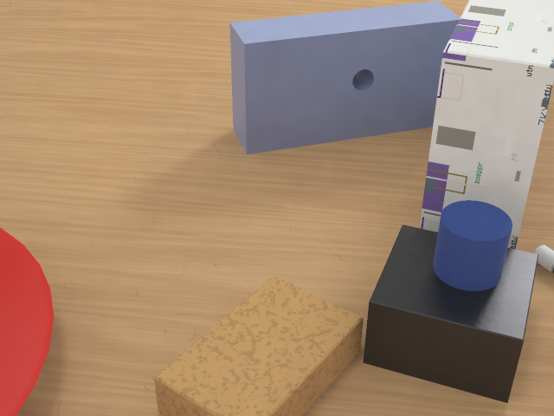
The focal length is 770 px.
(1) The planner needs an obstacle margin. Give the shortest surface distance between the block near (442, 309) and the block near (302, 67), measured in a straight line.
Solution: 14 centimeters
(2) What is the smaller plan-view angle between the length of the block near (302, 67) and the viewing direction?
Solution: 73 deg
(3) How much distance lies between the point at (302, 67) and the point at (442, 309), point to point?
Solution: 20 centimeters
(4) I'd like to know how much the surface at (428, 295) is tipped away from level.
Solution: 0 deg
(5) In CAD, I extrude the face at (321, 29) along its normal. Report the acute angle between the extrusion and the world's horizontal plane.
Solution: 90 deg
